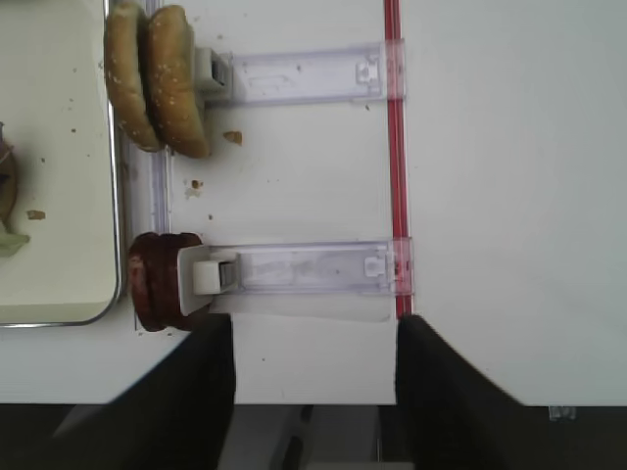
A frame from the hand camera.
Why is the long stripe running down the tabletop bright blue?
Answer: The long stripe on the tabletop is red, not blue.
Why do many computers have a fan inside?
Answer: The fan moves air over the warm parts so they don't overheat.
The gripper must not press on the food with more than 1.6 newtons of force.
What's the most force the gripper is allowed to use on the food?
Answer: 1.6 newtons
Relative to the camera, is the meat patties located at <158, 282> farther off than the spot at pixel <98, 105>? (Y/N)
Answer: N
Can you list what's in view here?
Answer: Bun pieces, dark reddish-brown rounds, clear rails, small blocks, a tray, crumbs and gripper fingers
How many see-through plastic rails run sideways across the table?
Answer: Two
